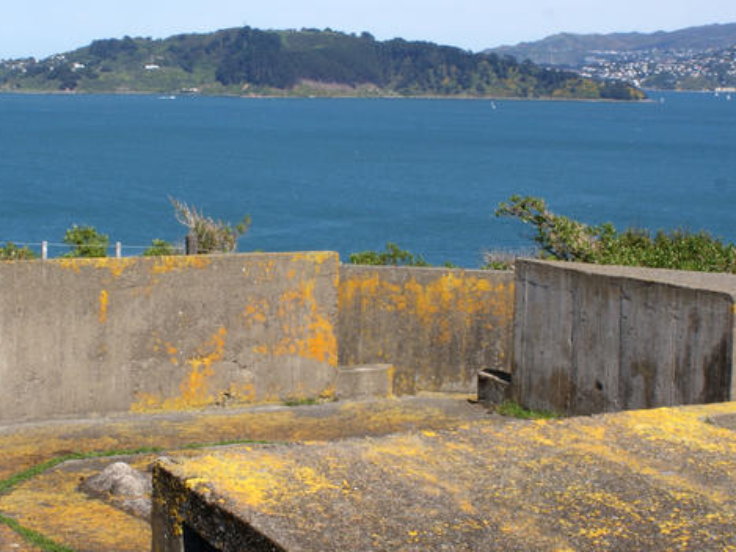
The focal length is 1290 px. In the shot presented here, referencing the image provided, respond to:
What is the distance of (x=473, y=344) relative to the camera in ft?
47.4

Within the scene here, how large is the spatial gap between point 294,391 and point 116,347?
2.09 metres

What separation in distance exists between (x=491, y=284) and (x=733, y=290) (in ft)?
15.2

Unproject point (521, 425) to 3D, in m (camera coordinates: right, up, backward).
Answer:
(0.75, -0.73, -6.42)

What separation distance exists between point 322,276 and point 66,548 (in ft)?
19.9

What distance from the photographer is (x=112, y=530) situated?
8.36 m

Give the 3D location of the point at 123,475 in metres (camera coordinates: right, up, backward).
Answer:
(-1.78, -1.46, -9.30)

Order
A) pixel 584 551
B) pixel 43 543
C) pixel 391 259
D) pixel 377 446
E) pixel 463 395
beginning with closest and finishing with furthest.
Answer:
pixel 584 551
pixel 377 446
pixel 43 543
pixel 463 395
pixel 391 259

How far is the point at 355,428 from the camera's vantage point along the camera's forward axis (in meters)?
12.2

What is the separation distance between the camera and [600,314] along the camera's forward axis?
1145 centimetres

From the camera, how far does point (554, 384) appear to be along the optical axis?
1225 centimetres

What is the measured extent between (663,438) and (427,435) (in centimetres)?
113

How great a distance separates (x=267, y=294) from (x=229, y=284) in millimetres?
444

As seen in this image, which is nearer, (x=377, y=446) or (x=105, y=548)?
(x=377, y=446)

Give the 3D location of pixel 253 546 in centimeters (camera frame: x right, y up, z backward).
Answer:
(-42, -99, -470)

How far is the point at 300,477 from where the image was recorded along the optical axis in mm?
5268

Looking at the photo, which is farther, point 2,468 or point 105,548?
point 2,468

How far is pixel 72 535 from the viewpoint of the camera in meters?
8.22

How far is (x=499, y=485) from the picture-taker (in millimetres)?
5356

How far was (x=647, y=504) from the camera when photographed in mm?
5284

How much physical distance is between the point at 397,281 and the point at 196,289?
2.65 m

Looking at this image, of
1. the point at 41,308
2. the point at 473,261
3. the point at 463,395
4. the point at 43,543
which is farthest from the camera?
the point at 473,261

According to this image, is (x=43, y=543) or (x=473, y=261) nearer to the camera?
(x=43, y=543)
